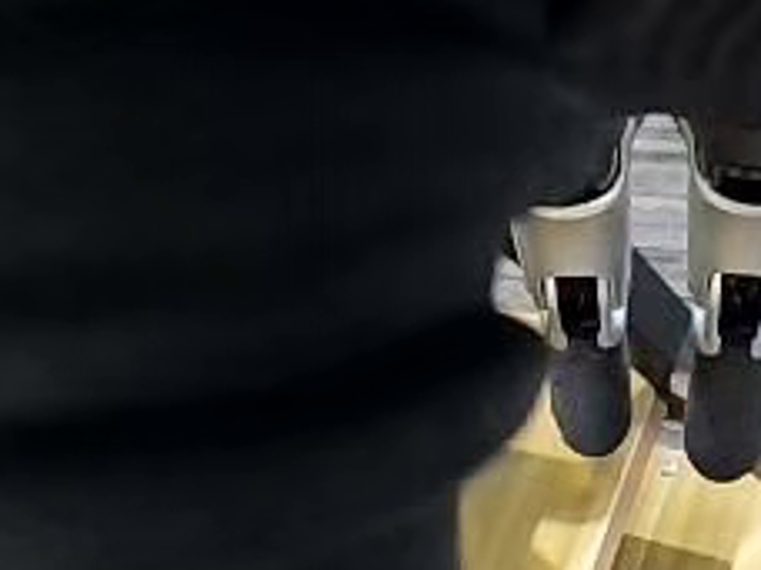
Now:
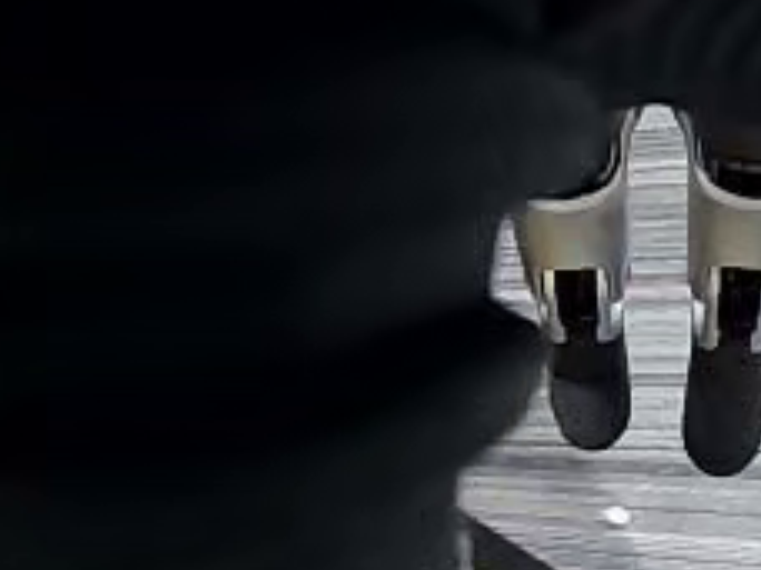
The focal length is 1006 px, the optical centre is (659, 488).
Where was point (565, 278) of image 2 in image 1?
on the gripper
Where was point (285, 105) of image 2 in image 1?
on the gripper
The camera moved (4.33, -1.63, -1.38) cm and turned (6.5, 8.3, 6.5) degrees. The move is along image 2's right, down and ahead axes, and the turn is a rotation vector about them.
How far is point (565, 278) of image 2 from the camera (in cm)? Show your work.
Match in image 1: it moves with the camera, so can't triangulate
Estimated depth ≈ 13.7 cm
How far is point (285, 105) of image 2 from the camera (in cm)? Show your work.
Match in image 1: it moves with the camera, so can't triangulate
Estimated depth ≈ 4.2 cm
